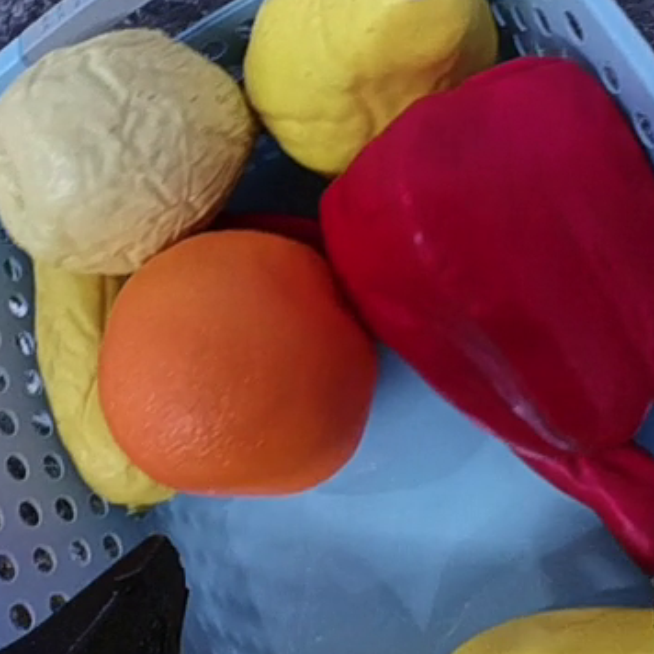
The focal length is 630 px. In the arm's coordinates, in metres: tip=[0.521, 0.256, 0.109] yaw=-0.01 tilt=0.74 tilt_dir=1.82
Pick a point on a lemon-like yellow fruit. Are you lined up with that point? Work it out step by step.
Lemon-like yellow fruit: pixel (381, 30)
Spot straight below the gripper: (487, 509)
Offset right in the picture ~ -0.012 m
Offset up in the picture ~ 0.110 m
Picture right, in the arm's axes = (cos(yaw), sin(yaw)) = (cos(-0.01), sin(-0.01)) = (1.000, -0.010)
Picture up, in the arm's axes = (-sin(yaw), cos(yaw)) = (0.010, 1.000)
Move = offset right * picture right + offset up * picture up = -0.012 * (1.000, -0.010) + 0.110 * (0.010, 1.000) = (-0.011, 0.110) m
New position = tip + move = (0.521, 0.256) + (-0.011, 0.110) = (0.510, 0.366) m
Length of the move = sqrt((-0.011)**2 + 0.110**2) = 0.111 m
Lined up (within 0.02 m)? 0.111 >= 0.02, so no
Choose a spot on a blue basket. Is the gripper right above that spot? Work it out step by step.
Blue basket: pixel (355, 579)
Spot straight below the gripper: (487, 509)
Offset right in the picture ~ -0.042 m
Offset up in the picture ~ -0.024 m
Picture right, in the arm's axes = (cos(yaw), sin(yaw)) = (cos(-0.01), sin(-0.01)) = (1.000, -0.010)
Picture up, in the arm's axes = (-sin(yaw), cos(yaw)) = (0.010, 1.000)
Move = offset right * picture right + offset up * picture up = -0.042 * (1.000, -0.010) + (-0.024) * (0.010, 1.000) = (-0.042, -0.024) m
New position = tip + move = (0.521, 0.256) + (-0.042, -0.024) = (0.479, 0.232) m
Length of the move = sqrt((-0.042)**2 + (-0.024)**2) = 0.048 m
Lined up (within 0.02 m)? 0.048 >= 0.02, so no
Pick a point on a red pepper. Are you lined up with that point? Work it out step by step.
Red pepper: pixel (506, 241)
Spot straight below the gripper: (487, 509)
Offset right in the picture ~ 0.013 m
Offset up in the picture ~ 0.060 m
Picture right, in the arm's axes = (cos(yaw), sin(yaw)) = (cos(-0.01), sin(-0.01)) = (1.000, -0.010)
Picture up, in the arm's axes = (-sin(yaw), cos(yaw)) = (0.010, 1.000)
Move = offset right * picture right + offset up * picture up = 0.013 * (1.000, -0.010) + 0.060 * (0.010, 1.000) = (0.014, 0.060) m
New position = tip + move = (0.521, 0.256) + (0.014, 0.060) = (0.535, 0.316) m
Length of the move = sqrt(0.014**2 + 0.060**2) = 0.062 m
Lined up (within 0.02 m)? 0.062 >= 0.02, so no
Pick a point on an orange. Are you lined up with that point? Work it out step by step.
Orange: pixel (237, 359)
Spot straight below the gripper: (487, 509)
Offset right in the picture ~ -0.046 m
Offset up in the picture ~ 0.040 m
Picture right, in the arm's axes = (cos(yaw), sin(yaw)) = (cos(-0.01), sin(-0.01)) = (1.000, -0.010)
Picture up, in the arm's axes = (-sin(yaw), cos(yaw)) = (0.010, 1.000)
Move = offset right * picture right + offset up * picture up = -0.046 * (1.000, -0.010) + 0.040 * (0.010, 1.000) = (-0.046, 0.040) m
New position = tip + move = (0.521, 0.256) + (-0.046, 0.040) = (0.475, 0.296) m
Length of the move = sqrt((-0.046)**2 + 0.040**2) = 0.061 m
Lined up (within 0.02 m)? 0.061 >= 0.02, so no
